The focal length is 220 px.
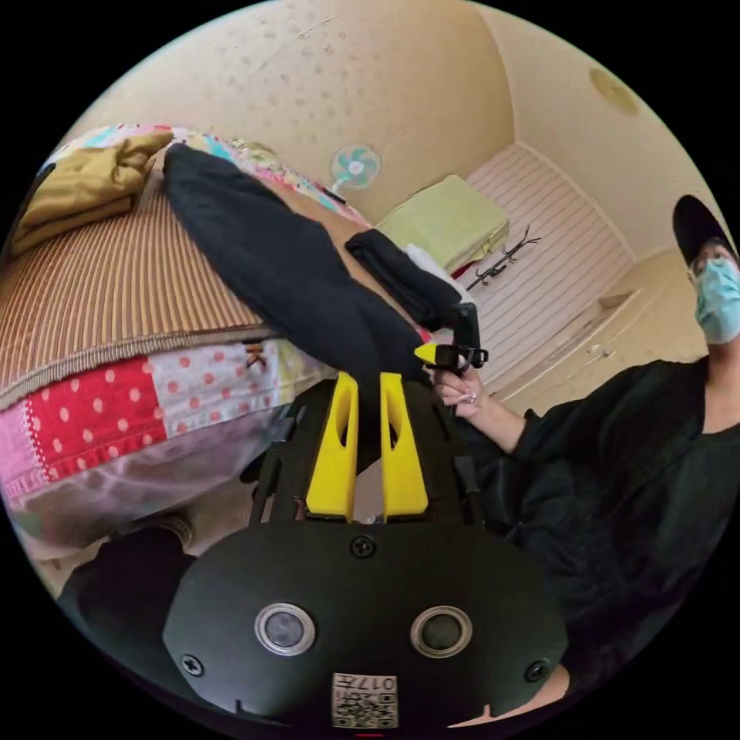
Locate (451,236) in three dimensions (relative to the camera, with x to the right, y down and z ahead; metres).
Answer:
(0.699, -1.310, 1.680)

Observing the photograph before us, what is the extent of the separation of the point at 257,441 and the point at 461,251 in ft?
6.947

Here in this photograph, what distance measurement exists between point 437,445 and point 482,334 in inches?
94.32

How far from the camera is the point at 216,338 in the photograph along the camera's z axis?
158 mm

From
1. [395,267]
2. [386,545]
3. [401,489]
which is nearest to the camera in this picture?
[386,545]

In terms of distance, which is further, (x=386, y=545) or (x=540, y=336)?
(x=540, y=336)

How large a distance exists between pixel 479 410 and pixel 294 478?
0.376 m

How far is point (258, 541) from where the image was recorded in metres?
0.044

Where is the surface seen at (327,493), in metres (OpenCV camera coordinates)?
(-0.015, 0.037, 0.064)

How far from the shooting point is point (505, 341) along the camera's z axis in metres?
2.060

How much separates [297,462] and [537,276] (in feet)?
8.502

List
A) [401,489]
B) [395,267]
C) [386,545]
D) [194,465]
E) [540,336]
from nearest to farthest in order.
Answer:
[386,545] → [401,489] → [194,465] → [395,267] → [540,336]

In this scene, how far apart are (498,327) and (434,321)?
6.117ft

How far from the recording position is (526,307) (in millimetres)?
1859

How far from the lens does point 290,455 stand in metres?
0.074

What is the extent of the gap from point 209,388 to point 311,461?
144 millimetres

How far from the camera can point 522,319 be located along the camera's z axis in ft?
6.292

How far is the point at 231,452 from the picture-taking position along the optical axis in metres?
0.211

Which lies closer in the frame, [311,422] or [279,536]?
[279,536]

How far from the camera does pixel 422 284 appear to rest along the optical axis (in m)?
0.561

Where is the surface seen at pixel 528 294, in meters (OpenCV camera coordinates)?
(1.579, -0.872, 1.815)

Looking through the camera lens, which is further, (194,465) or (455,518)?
(194,465)

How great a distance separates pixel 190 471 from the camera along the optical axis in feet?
0.554
